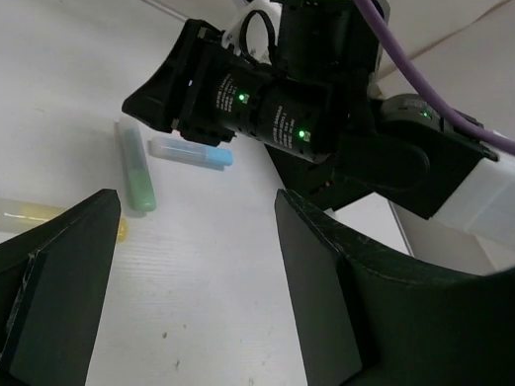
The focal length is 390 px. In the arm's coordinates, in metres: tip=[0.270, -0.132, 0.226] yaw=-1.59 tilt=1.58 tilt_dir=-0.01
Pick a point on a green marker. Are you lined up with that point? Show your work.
Green marker: at (139, 181)
Going straight down, the gripper lands at: (26, 328)
Offset right in the picture: about 0.067 m
Offset up in the picture: about 0.156 m
Picture right, in the arm's axes = (cos(yaw), sin(yaw)) = (cos(-1.59), sin(-1.59)) = (-0.019, -1.000)
Picture up, in the arm's axes = (-sin(yaw), cos(yaw)) = (1.000, -0.019)
Move = offset right * picture right + offset up * picture up = 0.067 * (-0.019, -1.000) + 0.156 * (1.000, -0.019) = (0.155, -0.070) m
Goal = tip + move = (0.270, -0.132) + (0.155, -0.070) = (0.425, -0.202) m
Distance to move = sqrt(0.155^2 + (-0.070)^2) = 0.170 m
Lined up (within 0.02 m)? 0.170 >= 0.02, so no
